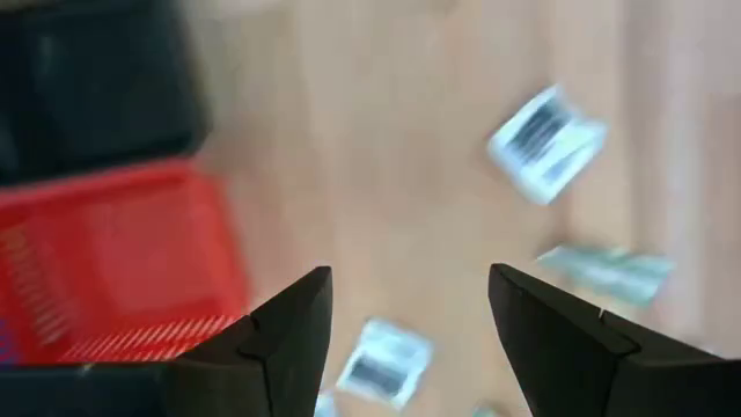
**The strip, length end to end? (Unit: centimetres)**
8.4 cm

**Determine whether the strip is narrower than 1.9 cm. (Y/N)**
N

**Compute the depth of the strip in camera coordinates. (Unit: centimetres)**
24.1 cm

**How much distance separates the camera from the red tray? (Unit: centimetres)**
24.2 cm

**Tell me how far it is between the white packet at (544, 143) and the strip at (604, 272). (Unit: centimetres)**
9.5 cm

